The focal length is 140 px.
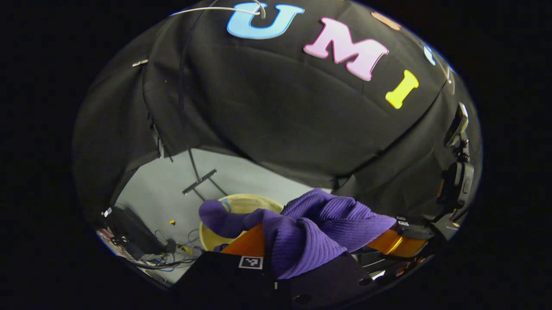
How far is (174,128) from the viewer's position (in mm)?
749

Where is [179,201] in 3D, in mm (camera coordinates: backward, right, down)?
(-693, -623, 322)

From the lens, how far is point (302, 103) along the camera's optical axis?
586 mm

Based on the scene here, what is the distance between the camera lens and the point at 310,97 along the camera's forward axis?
1.819ft

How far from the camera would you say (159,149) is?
858mm

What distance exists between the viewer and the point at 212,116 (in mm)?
699

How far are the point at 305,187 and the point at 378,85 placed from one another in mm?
930

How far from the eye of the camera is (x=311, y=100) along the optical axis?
56.5 centimetres

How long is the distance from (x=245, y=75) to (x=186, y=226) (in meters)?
0.967

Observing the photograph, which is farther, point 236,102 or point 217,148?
point 217,148

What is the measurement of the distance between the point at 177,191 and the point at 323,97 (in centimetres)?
106.4

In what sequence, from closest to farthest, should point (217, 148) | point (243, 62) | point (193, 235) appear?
point (243, 62), point (193, 235), point (217, 148)

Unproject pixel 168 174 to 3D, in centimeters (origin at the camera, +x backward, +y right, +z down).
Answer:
(-80.0, -79.6, 14.1)

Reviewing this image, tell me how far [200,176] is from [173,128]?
438 millimetres

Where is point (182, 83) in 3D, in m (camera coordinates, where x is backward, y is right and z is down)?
(-0.327, -0.321, -0.290)

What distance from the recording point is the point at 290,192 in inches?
38.78

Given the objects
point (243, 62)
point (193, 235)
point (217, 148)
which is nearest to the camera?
point (243, 62)

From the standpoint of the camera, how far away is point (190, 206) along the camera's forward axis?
2.292 feet

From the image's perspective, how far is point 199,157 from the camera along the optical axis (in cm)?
96.5

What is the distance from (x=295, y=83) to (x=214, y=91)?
39.3 centimetres

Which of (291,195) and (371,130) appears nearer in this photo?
(371,130)

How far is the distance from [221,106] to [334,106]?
0.561 metres

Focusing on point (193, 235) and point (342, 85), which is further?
point (193, 235)
